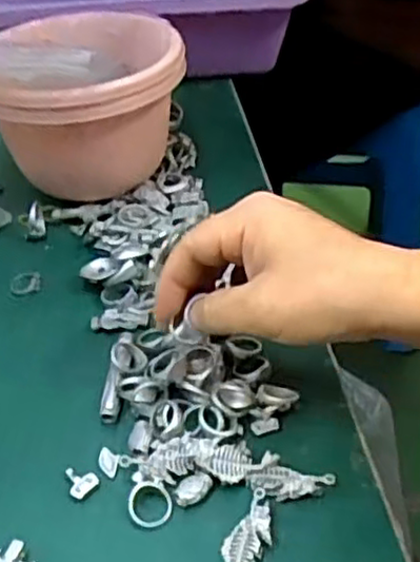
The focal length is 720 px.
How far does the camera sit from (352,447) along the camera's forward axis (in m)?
0.375

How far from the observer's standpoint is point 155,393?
392 millimetres

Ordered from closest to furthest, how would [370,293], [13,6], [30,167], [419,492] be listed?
[370,293]
[30,167]
[13,6]
[419,492]

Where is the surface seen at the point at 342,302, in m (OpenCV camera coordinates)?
(0.057, 0.009, 0.312)

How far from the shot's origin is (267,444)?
1.218 ft

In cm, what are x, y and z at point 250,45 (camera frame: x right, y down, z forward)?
(3.6, -21.3, 67.0)

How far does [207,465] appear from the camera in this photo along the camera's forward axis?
1.151ft

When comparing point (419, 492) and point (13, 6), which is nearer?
point (13, 6)

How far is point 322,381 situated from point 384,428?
0.438m

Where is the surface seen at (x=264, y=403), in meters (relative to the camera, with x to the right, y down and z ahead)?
(0.029, 0.065, 0.383)

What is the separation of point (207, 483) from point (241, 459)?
0.069 ft

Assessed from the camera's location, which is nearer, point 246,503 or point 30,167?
point 246,503

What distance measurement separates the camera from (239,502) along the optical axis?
0.346 meters

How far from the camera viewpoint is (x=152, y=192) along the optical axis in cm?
54.1

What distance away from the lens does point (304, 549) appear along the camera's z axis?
33.0 centimetres

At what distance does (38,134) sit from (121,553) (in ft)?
0.925

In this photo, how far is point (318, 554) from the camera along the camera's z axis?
12.91 inches

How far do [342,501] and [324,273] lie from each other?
116 millimetres

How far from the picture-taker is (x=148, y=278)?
0.470m

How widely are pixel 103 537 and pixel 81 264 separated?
0.209 meters

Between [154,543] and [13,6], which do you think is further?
[13,6]

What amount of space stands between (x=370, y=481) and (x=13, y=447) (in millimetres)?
185

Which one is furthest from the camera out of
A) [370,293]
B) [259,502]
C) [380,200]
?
[380,200]
